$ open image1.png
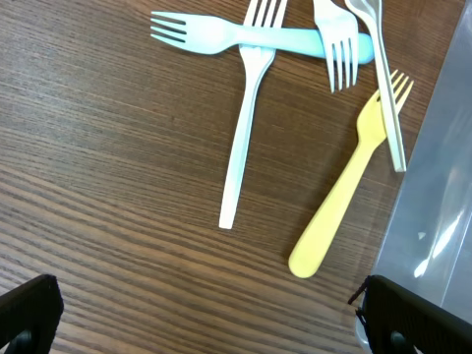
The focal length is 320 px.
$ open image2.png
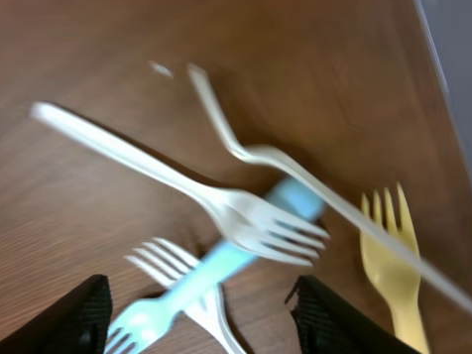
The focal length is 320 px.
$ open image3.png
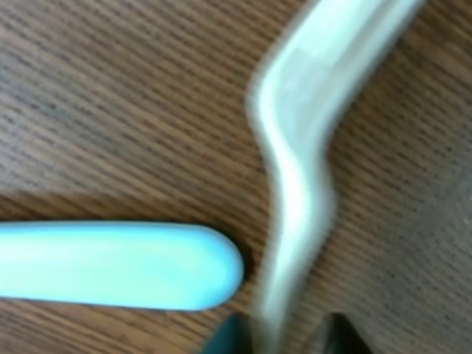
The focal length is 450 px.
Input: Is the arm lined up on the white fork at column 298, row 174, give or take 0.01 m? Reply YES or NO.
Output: NO
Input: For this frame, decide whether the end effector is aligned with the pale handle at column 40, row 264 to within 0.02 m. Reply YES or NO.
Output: NO
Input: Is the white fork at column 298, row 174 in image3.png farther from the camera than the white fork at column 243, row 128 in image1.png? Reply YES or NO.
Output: NO
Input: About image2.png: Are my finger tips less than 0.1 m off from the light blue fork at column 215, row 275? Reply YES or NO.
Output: YES
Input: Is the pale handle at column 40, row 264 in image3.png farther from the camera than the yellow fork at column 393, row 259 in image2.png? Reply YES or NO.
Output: NO
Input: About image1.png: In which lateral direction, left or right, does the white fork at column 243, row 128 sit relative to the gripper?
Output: right
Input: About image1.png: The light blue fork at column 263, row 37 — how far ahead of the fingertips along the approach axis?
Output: 0.161 m
